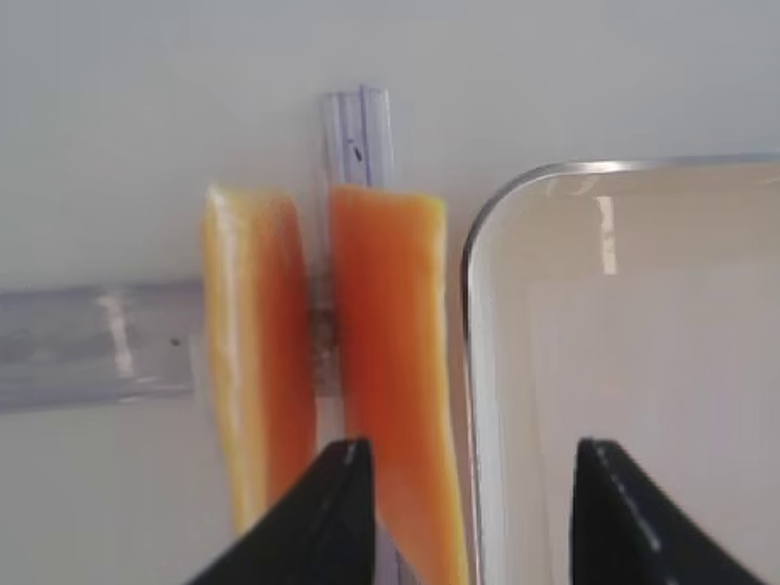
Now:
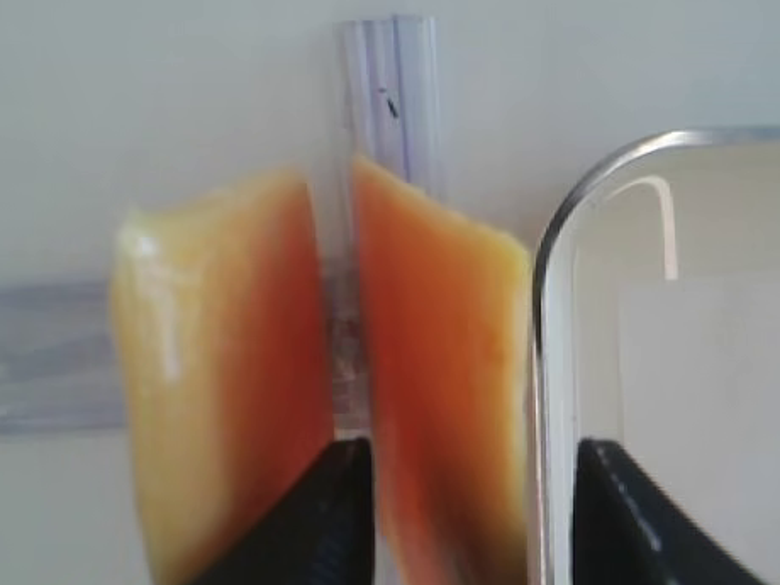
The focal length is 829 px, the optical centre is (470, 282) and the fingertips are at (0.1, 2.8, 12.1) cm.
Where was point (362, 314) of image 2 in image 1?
[335, 302]
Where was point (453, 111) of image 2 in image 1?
[403, 155]
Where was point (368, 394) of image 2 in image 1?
[340, 367]
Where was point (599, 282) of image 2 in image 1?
[512, 283]
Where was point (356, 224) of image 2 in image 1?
[332, 233]
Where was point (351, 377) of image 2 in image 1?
[326, 355]
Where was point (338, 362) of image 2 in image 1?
[316, 344]
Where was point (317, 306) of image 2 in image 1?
[303, 300]
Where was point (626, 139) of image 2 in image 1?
[534, 166]
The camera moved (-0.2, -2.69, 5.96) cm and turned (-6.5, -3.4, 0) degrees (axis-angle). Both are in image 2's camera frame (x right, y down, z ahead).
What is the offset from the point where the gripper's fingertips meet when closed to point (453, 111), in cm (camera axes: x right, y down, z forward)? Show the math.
Same point in image 1: (403, 155)
Lens distortion: small
Corrected for the turn = (403, 155) rotated by (6.5, 3.4, 0) degrees = (451, 57)
Parallax in y = 57 - 111 = -54 px
Pixels from centre = 57 - 282 = -225 px
Depth = (focal length · move down - pixels from centre · move ahead) / parallax = (829 · (-2.69) - (-225) · 5.96) / (-54) = (-2230.01 - (-1341)) / (-54) = -889.01 / (-54) = 16.5 cm
Right of the camera = (x - centre x) · depth / focal length = (453 - 470) · 16.5 / 829 = -0.3 cm
Down from the camera = (y - centre y) · depth / focal length = (111 - 282) · 16.5 / 829 = -3.4 cm
Offset = (right, down, depth) - fingertips = (-0.3, -3.4, 16.5) - (0.1, 2.8, 12.1) = (-0.4, -6.2, 4.4) cm
Between the fingers? no
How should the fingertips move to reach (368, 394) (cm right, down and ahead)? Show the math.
Same point in image 1: (340, 367)
Lens distortion: small
Corrected for the turn = (340, 367) rotated by (6.5, 3.4, 0) degrees = (391, 272)
Parallax in y = 272 - 394 = -122 px
Pixels from centre = 272 - 282 = -10 px
Depth = (focal length · move down - pixels from centre · move ahead) / parallax = (829 · (-2.69) - (-10) · 5.96) / (-122) = (-2230.01 - (-59.6)) / (-122) = -2170.41 / (-122) = 17.8 cm
Right of the camera = (x - centre x) · depth / focal length = (368 - 470) · 17.8 / 829 = -2.2 cm
Down from the camera = (y - centre y) · depth / focal length = (394 - 282) · 17.8 / 829 = 2.4 cm
Offset = (right, down, depth) - fingertips = (-2.2, 2.4, 17.8) - (0.1, 2.8, 12.1) = (-2.3, -0.4, 5.7) cm
Between the fingers? no
